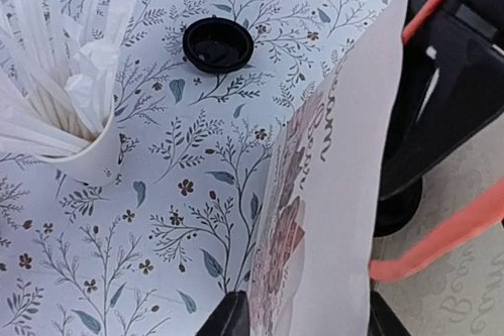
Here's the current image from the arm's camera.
> Report the black lid at <218, 45>'s offset above or below the gripper's aim line in the gripper frame. Give it in centimeters.
The black lid at <218, 45> is 0.5 cm up.
> Left or right: where is the black lid at <218, 45> relative to the jaws?
My answer: left.
